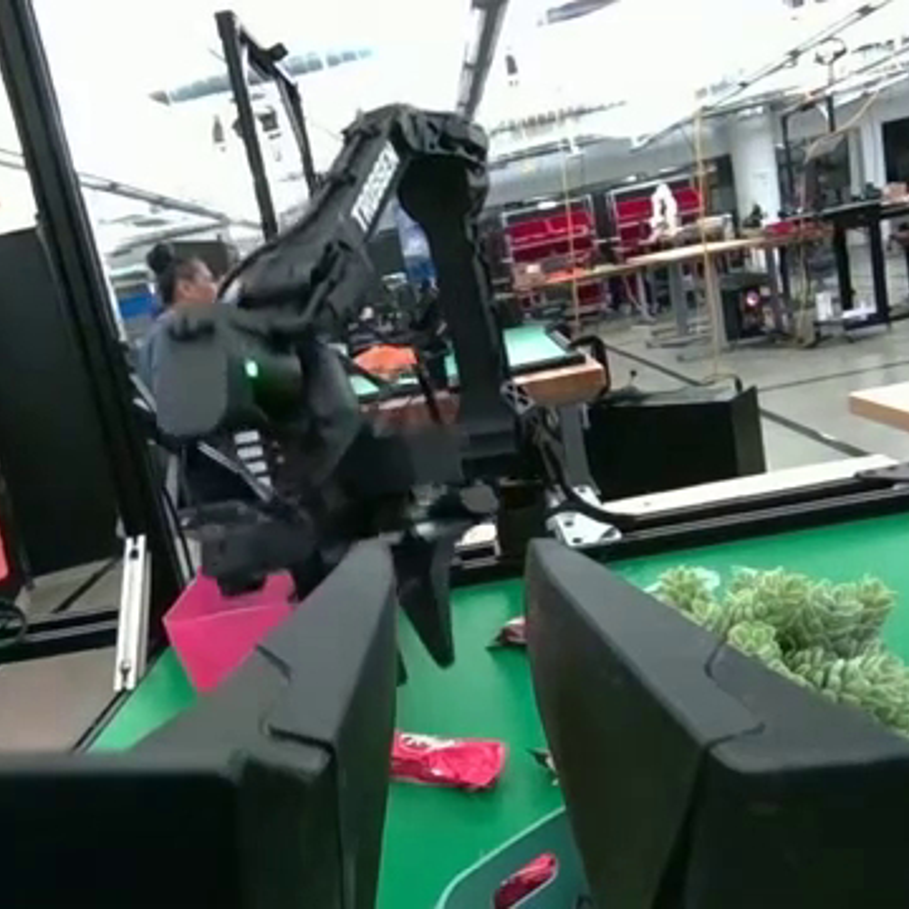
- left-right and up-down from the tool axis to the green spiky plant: Right: 0.150 metres, down: 0.114 metres
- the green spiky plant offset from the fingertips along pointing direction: 0.170 metres
